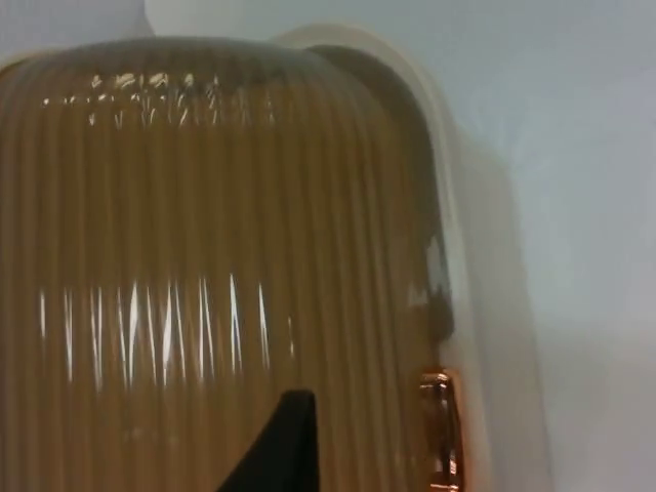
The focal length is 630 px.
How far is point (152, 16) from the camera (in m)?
0.534
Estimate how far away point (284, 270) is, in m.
0.218
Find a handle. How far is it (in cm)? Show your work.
Position in the image: (441, 388)
Opposite edges: (426, 432), (461, 429)
Size in the image = sqrt((461 - 426)^2 + (432 - 429)^2) = 35 px
Real size ≈ 1.2 cm
Depth = focal length * real size / size in the image = 630 * 1.2 / 35 = 21.6 cm
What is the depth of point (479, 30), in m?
0.364
